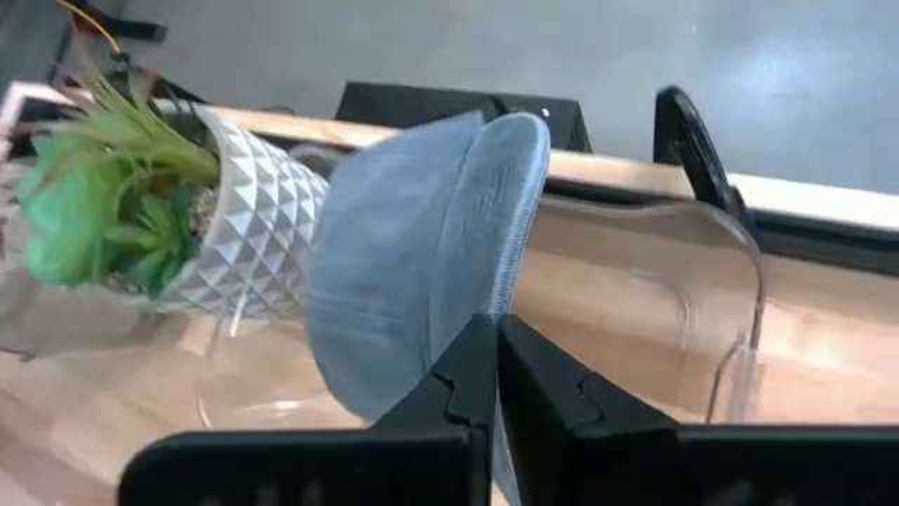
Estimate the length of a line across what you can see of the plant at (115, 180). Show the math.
True size ≈ 12.4 cm
Endpoints: (86, 283), (146, 73)
Size in the image = √((146 − 86)² + (283 − 73)²) = 218 px
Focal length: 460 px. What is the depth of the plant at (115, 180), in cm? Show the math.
Distance = focal length × true size ÷ size in the image = 460 × 12.4 ÷ 218 = 26.2 cm
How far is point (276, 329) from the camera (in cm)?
37.8
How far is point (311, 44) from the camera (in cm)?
166.2
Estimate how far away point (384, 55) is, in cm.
151.1
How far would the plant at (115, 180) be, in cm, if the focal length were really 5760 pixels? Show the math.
Distance = focal length × true size ÷ size in the image = 5760 × 12.4 ÷ 218 = 327.6 cm
